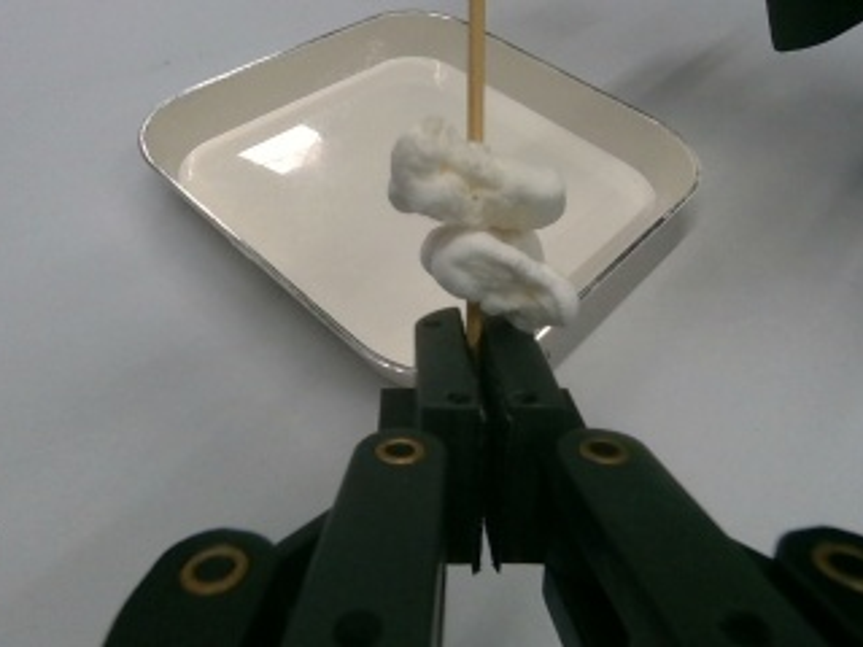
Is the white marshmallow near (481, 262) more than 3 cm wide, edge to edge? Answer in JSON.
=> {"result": false}
